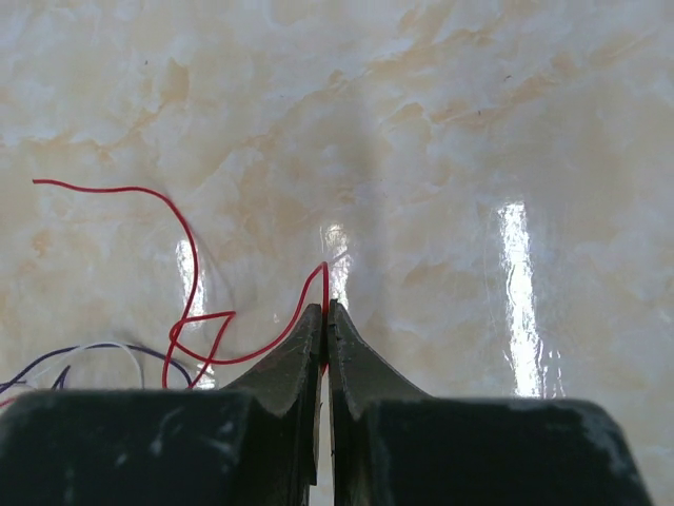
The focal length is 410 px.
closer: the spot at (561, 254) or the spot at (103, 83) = The spot at (561, 254).
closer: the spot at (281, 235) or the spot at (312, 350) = The spot at (312, 350).
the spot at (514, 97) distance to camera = 17.0 cm.
